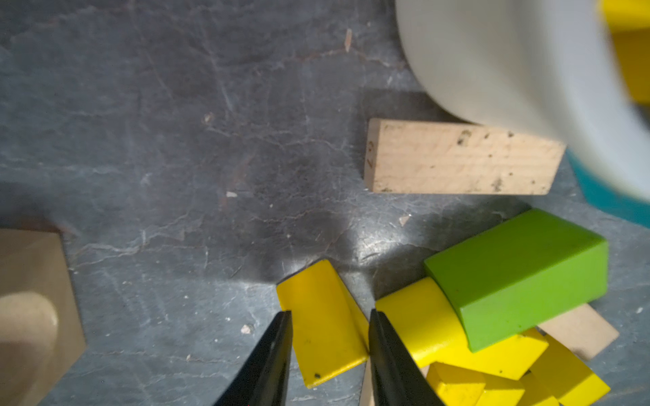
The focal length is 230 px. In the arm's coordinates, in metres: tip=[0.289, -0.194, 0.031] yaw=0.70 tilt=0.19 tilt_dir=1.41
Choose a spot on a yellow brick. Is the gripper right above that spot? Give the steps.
Yellow brick: pixel (317, 292)
Where the gripper would land: (328, 325)
Error right in the picture ≈ -0.004 m
Error up in the picture ≈ 0.010 m
Picture right, in the arm's axes = (cos(yaw), sin(yaw)) = (cos(0.70), sin(0.70)) = (0.765, 0.644)
Picture up, in the arm's axes = (-sin(yaw), cos(yaw)) = (-0.644, 0.765)
Move = error right × picture right + error up × picture up = -0.004 × (0.765, 0.644) + 0.010 × (-0.644, 0.765) = (-0.010, 0.005) m
New position = tip + move = (0.289, -0.194) + (-0.010, 0.005) = (0.279, -0.189) m
Distance to move = √((-0.010)² + 0.005²) = 0.011 m
Lined up (within 0.02 m)? 0.011 < 0.02, so yes
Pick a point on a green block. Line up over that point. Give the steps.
Green block: pixel (520, 274)
Where the gripper would land: (328, 325)
Error right in the picture ≈ 0.074 m
Error up in the picture ≈ 0.023 m
Picture right, in the arm's axes = (cos(yaw), sin(yaw)) = (cos(0.70), sin(0.70)) = (0.765, 0.644)
Picture up, in the arm's axes = (-sin(yaw), cos(yaw)) = (-0.644, 0.765)
Move = error right × picture right + error up × picture up = 0.074 × (0.765, 0.644) + 0.023 × (-0.644, 0.765) = (0.042, 0.065) m
New position = tip + move = (0.289, -0.194) + (0.042, 0.065) = (0.331, -0.129) m
Distance to move = √(0.042² + 0.065²) = 0.077 m
Lined up already (within 0.02 m)? 0.077 ≥ 0.02, so no
